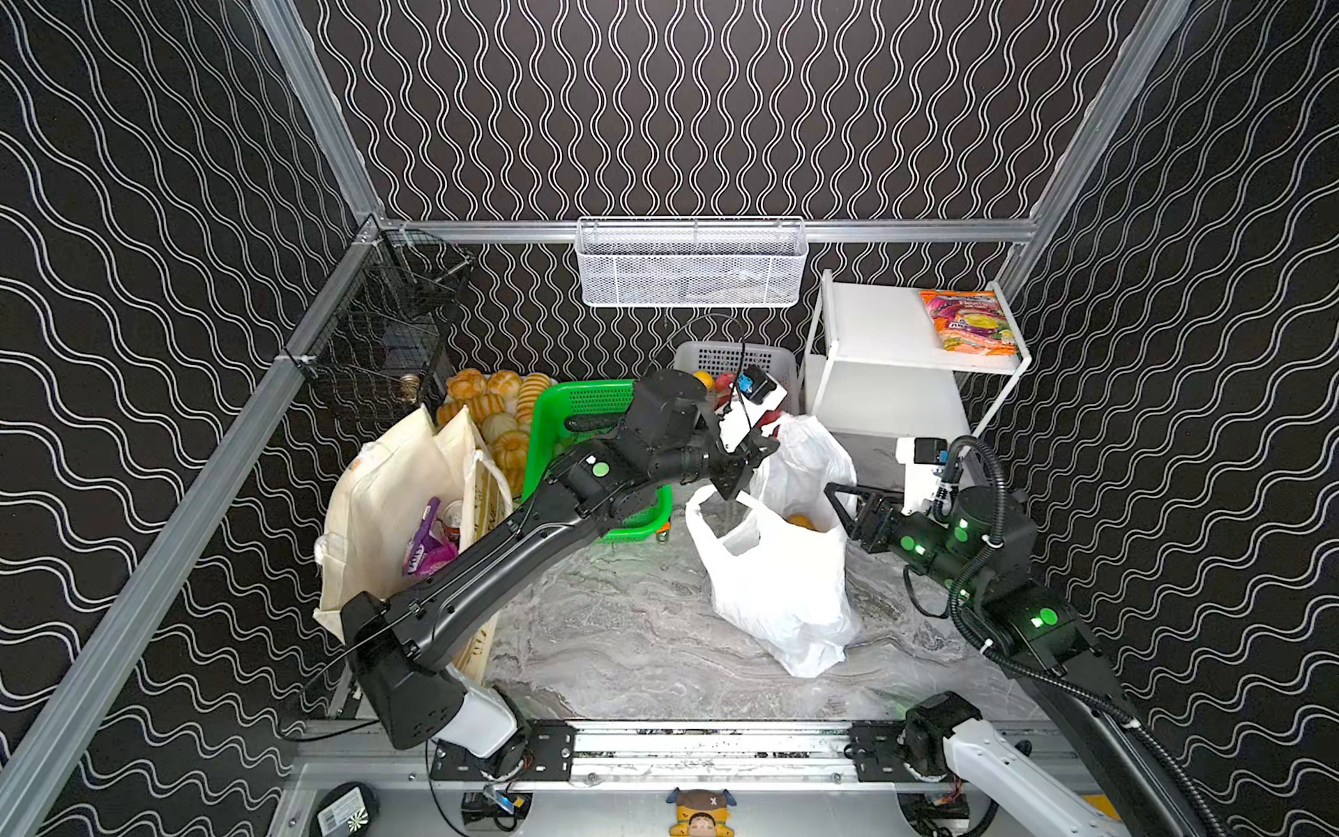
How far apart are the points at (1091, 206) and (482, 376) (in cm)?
119.5
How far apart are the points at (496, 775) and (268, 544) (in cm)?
43.1
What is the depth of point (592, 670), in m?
0.83
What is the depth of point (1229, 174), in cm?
61.7
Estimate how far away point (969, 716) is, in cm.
65.4
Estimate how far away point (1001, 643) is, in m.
0.48
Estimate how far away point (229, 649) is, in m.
0.64
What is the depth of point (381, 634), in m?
0.41
